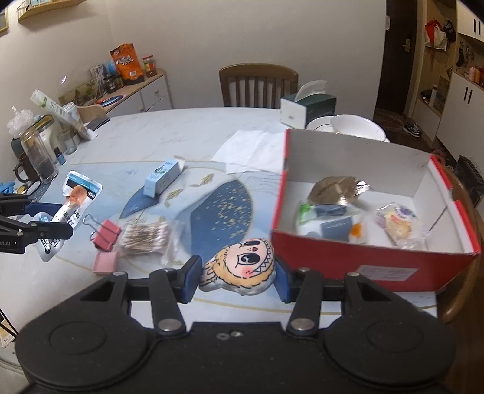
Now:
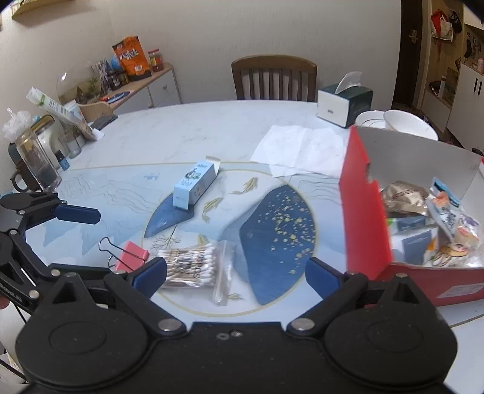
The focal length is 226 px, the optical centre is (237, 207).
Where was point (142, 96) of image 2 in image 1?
[134, 100]
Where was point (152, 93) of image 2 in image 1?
[143, 97]
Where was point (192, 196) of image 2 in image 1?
[158, 187]
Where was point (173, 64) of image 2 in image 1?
[166, 70]
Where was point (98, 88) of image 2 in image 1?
[95, 90]
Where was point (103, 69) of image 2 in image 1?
[101, 73]
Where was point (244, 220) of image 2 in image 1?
[196, 207]
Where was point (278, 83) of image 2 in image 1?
[262, 90]
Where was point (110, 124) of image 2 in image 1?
[103, 126]
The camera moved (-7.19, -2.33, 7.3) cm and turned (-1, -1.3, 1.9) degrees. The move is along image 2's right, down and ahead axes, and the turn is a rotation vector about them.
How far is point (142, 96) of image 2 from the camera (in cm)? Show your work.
In image 1: (134, 100)
Lens distortion: too large to triangulate
Depth: about 87.1 cm
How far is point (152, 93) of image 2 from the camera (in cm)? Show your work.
In image 1: (143, 97)
Lens distortion: too large to triangulate
Depth: about 94.8 cm
